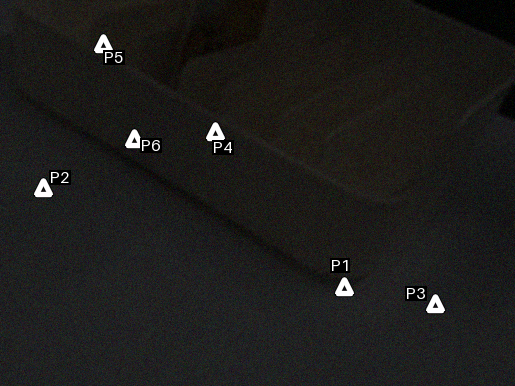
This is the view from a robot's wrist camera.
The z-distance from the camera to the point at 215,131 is 0.322 m.
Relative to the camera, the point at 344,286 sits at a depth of 0.335 m.
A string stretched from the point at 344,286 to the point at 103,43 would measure 0.157 m.
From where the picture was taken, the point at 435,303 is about 0.345 m away.
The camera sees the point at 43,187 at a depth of 0.334 m.
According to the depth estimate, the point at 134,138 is 0.353 m from the camera.
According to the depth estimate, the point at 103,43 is 0.353 m from the camera.
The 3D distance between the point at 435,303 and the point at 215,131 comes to 0.125 m.
